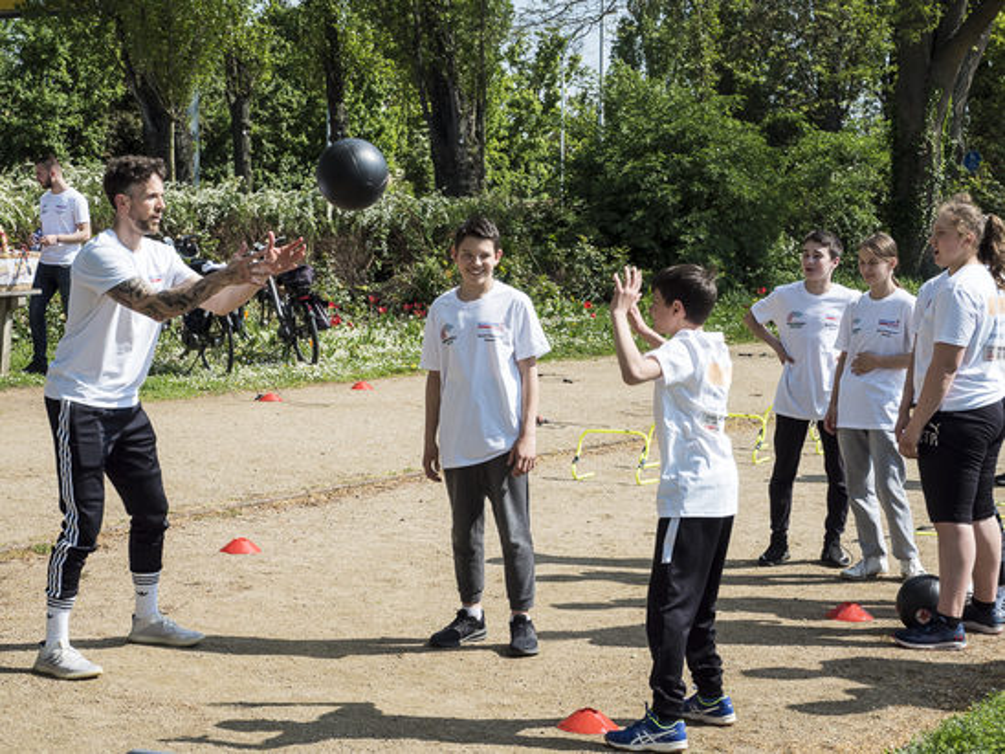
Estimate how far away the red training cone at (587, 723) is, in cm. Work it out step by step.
Opposite edges: (559, 722), (619, 726)
Physical size ≈ 23.3 cm
Size in the image = sqrt((619 - 559)^2 + (726 - 722)^2) = 60 px
Focal length ≈ 1230 px
Depth = focal length * physical size / size in the image = 1230 * 23.3 / 60 = 477.6 cm
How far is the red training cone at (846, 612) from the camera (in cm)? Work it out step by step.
Opposite edges: (826, 616), (872, 616)
Physical size ≈ 23.8 cm
Size in the image = 872 - 826 = 46 px
Depth = focal length * physical size / size in the image = 1230 * 23.8 / 46 = 636.4 cm
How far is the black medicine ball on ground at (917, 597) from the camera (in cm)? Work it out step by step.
Opposite edges: (917, 575), (917, 626)
Physical size ≈ 24.5 cm
Size in the image = 626 - 575 = 51 px
Depth = focal length * physical size / size in the image = 1230 * 24.5 / 51 = 590.9 cm
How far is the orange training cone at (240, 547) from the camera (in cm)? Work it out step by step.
Opposite edges: (220, 549), (261, 549)
Physical size ≈ 25.0 cm
Size in the image = 261 - 220 = 41 px
Depth = focal length * physical size / size in the image = 1230 * 25.0 / 41 = 750.0 cm
